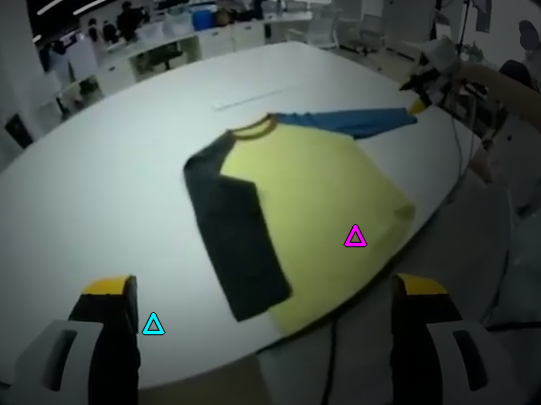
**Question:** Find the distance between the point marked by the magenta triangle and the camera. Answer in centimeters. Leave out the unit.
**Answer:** 33.9

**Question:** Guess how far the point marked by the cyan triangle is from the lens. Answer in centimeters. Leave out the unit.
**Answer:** 26.0

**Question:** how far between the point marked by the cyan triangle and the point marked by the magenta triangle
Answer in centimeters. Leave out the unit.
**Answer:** 33.9

